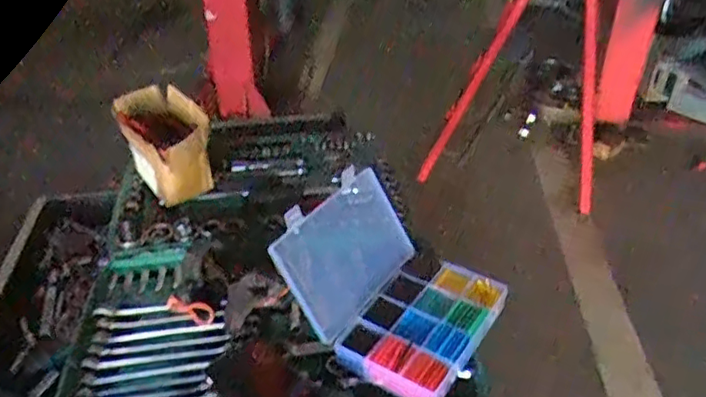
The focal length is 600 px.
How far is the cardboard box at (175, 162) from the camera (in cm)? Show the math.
Edge pixels: (148, 86), (194, 197)
Physical span ≈ 19.6 cm
Apparent span = √((194 − 148)² + (197 − 86)²) = 120 px
Depth = focal length × physical span ÷ apparent span = 600 × 19.6 ÷ 120 = 98.0 cm
